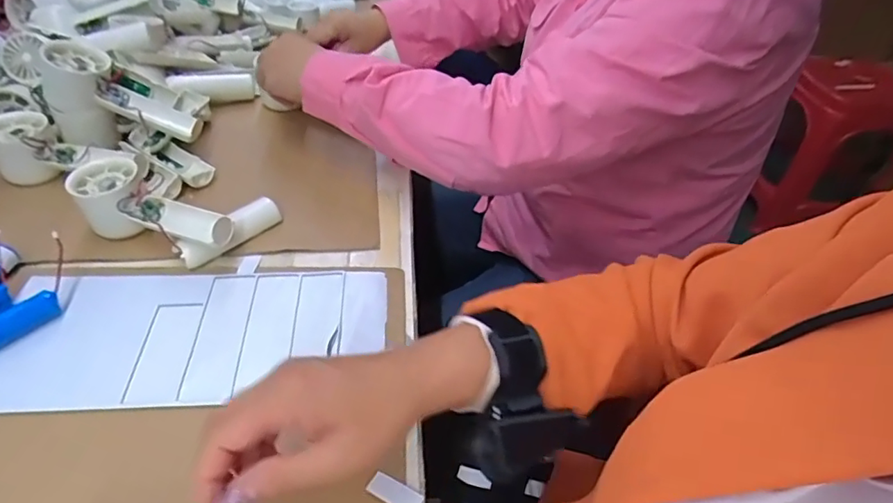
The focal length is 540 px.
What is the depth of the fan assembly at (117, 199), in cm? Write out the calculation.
Edges: (85, 163), (225, 245)
Physical span ≈ 14.2 cm
Apparent span = √((225 - 85)² + (245 - 163)²) = 162 px
Distance from the camera = focal length × physical span / apparent span = 540 × 14.2 / 162 = 47.3 cm
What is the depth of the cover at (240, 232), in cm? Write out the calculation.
Edges: (179, 256), (278, 208)
Physical span ≈ 10.0 cm
Apparent span = √((278 - 179)² + (256 - 208)²) = 110 px
Distance from the camera = focal length × physical span / apparent span = 540 × 10.0 / 110 = 49.1 cm
